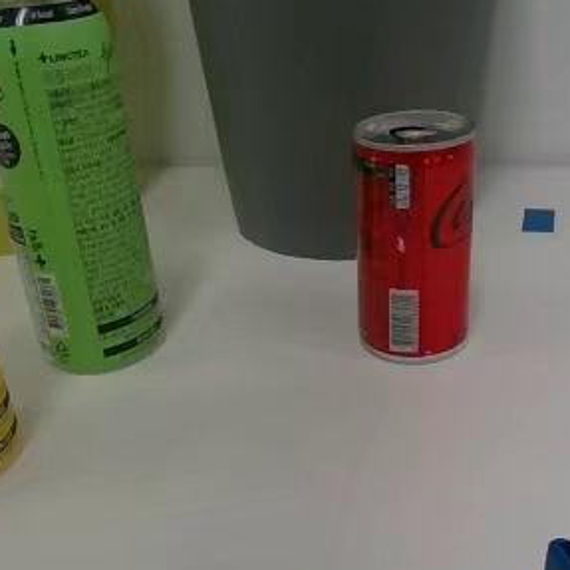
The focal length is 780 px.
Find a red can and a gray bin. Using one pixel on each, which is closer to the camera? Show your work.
Red can: pixel (414, 237), depth ≈ 32.8 cm
Gray bin: pixel (342, 6), depth ≈ 38.6 cm
Depths: 32.8 < 38.6
Closer: red can
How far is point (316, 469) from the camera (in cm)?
30.7
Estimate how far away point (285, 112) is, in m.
0.426
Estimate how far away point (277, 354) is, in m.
0.383
